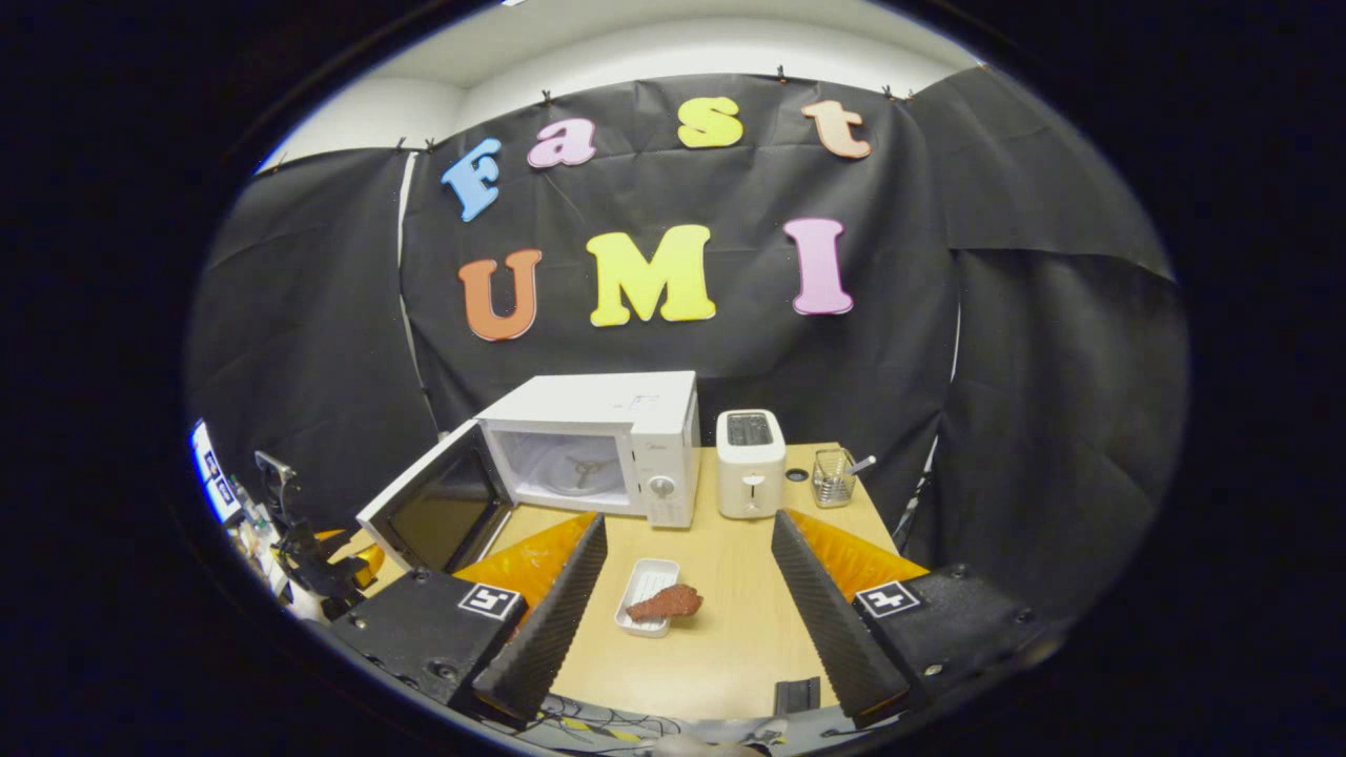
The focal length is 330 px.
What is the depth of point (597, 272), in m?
0.903
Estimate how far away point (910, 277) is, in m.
0.765
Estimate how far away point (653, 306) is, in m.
0.918
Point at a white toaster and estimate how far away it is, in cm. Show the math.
Pixel: (750, 464)
Opposite edges: (718, 465), (785, 462)
Span in pixels = √((785 - 718)² + (465 - 462)²) = 67 px
Physical span ≈ 11.7 cm
Distance = focal length · physical span / span in pixels = 330 · 11.7 / 67 = 57.6 cm
